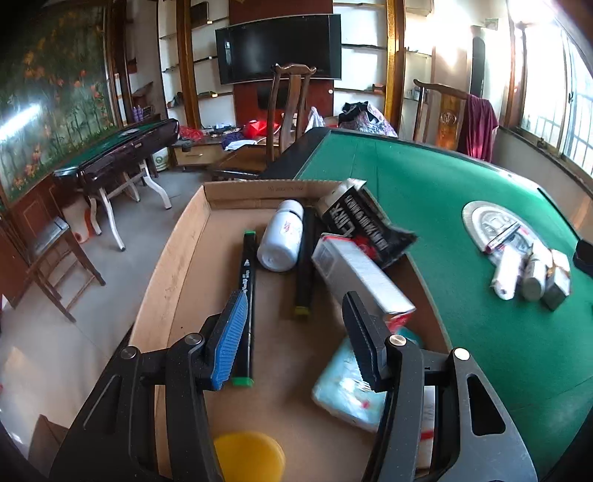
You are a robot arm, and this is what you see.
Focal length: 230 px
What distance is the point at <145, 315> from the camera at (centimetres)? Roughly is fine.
13cm
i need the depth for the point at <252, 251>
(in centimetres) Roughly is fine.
21cm
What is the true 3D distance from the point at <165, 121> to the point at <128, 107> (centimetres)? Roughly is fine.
166cm
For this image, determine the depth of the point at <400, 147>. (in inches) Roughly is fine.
21in
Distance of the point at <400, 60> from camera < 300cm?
Yes
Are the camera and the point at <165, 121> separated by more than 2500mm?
No
